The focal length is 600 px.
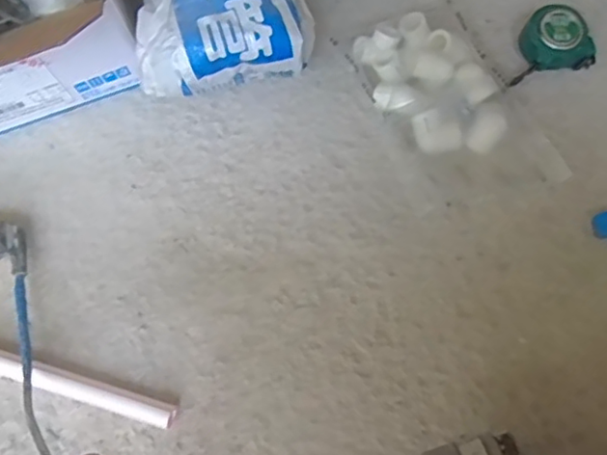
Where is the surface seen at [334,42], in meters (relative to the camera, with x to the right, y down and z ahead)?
(0.034, -0.201, 0.641)

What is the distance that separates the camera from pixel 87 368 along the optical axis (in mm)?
566

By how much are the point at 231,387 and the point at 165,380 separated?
0.062m

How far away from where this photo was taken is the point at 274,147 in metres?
0.627

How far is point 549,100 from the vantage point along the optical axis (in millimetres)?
606

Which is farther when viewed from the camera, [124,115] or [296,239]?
[124,115]

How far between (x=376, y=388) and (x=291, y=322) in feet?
0.323

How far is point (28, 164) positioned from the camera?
63.9cm

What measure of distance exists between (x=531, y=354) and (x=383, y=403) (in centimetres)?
14.2

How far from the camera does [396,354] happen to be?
55.3 cm

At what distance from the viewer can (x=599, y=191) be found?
578 mm

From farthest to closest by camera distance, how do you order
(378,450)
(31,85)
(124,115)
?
(124,115) → (31,85) → (378,450)

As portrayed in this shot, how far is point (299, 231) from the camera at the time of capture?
0.592m

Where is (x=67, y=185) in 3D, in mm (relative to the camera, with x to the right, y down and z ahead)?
(-249, -45, 629)

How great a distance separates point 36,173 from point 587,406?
584 millimetres

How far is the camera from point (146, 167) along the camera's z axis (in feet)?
2.082

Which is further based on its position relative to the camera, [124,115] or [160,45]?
[124,115]

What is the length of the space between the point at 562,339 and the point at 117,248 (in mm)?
433

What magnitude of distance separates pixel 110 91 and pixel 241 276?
0.251 meters

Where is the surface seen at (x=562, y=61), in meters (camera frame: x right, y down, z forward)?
(0.261, -0.168, 0.595)

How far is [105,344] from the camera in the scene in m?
0.573

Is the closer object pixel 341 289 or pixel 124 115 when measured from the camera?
pixel 341 289

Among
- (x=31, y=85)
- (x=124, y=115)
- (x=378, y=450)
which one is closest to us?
(x=378, y=450)
